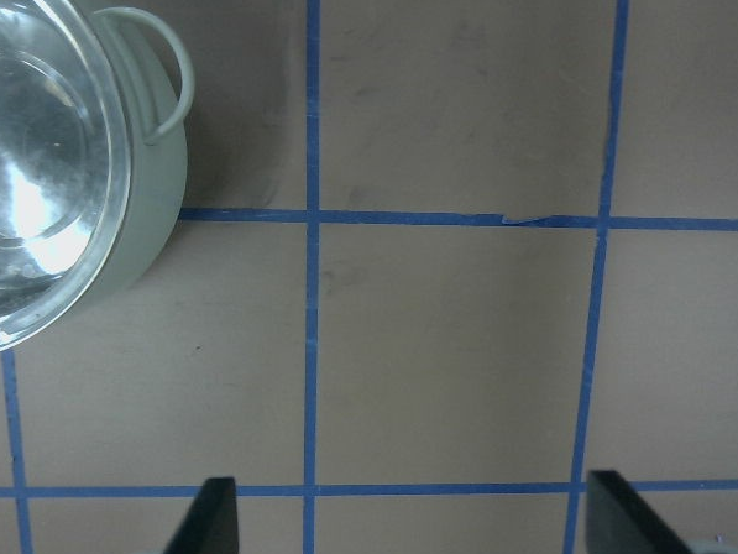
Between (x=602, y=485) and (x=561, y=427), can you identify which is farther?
(x=561, y=427)

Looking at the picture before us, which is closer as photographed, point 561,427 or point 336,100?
point 336,100

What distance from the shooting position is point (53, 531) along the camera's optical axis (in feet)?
1.62

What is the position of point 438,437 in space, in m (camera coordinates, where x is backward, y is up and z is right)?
(-0.500, -0.140, 0.060)

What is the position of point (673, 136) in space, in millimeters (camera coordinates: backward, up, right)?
(-460, 113, 246)

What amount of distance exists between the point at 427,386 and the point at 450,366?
2.6 cm

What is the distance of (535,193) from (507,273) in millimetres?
69

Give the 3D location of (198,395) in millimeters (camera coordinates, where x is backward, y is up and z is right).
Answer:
(-478, -99, -142)

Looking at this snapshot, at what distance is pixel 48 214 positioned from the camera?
39.1cm

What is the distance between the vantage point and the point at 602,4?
435mm

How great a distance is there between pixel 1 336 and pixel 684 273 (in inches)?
19.83

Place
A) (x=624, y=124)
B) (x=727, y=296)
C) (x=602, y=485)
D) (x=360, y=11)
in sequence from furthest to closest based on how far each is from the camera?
1. (x=727, y=296)
2. (x=624, y=124)
3. (x=360, y=11)
4. (x=602, y=485)

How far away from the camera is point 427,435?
499 millimetres

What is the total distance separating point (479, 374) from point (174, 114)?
31.9 centimetres

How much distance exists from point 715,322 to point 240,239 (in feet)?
1.35

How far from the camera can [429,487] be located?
20.04 inches

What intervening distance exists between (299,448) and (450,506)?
146mm

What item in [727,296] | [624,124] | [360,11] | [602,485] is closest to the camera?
[602,485]

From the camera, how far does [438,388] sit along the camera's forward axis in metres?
0.49

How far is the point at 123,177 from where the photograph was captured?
0.31 meters

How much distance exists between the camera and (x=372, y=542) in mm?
516

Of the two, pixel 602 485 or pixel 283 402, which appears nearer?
pixel 602 485

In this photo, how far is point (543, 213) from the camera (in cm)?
46.6
